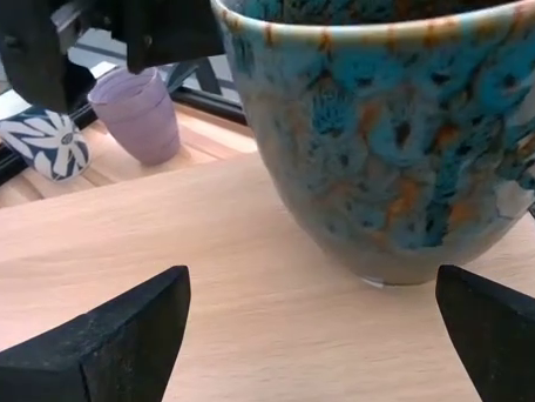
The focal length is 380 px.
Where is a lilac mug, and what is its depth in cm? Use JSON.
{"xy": [139, 112], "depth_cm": 44.1}
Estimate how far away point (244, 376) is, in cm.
15.1
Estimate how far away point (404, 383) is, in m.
0.14
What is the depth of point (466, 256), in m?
0.13
